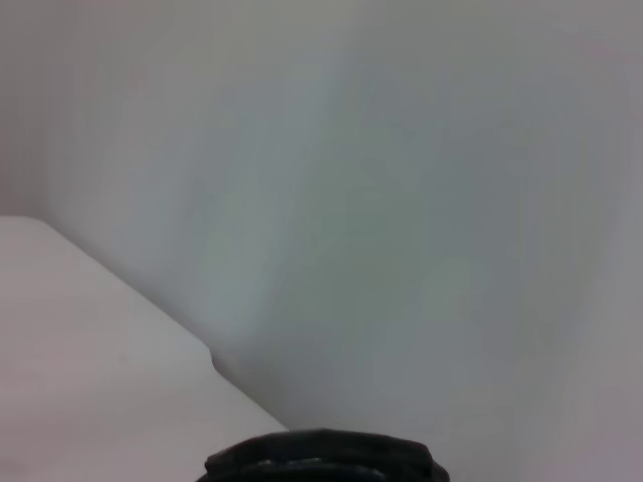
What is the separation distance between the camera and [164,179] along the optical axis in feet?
2.33

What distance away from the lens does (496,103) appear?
1.468 feet

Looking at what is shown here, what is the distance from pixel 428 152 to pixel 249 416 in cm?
27.7

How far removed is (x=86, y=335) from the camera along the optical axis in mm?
595

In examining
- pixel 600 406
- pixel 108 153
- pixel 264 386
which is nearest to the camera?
pixel 600 406

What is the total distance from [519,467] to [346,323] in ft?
0.59

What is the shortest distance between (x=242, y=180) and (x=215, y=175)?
0.04m

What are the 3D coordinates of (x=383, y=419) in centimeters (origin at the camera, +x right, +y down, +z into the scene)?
(4.6, 14.8, 51.1)

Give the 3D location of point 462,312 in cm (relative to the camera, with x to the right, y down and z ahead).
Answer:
(10.2, 5.4, 46.5)

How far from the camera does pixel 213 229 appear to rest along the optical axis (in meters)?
0.65

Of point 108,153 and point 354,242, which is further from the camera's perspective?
point 108,153

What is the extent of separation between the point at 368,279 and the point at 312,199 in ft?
0.32

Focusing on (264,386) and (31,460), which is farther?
(264,386)

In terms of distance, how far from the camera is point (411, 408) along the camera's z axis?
19.43 inches

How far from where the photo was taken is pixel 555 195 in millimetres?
420

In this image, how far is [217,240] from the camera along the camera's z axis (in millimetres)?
649

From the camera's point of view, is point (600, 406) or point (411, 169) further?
point (411, 169)

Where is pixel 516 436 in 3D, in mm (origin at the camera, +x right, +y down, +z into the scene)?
(134, 138, 436)

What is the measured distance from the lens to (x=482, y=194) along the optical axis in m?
0.46

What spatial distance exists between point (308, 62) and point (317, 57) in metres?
0.01

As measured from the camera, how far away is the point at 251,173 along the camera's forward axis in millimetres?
616

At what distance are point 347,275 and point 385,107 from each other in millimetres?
148

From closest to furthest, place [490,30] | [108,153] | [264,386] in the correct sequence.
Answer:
[490,30], [264,386], [108,153]
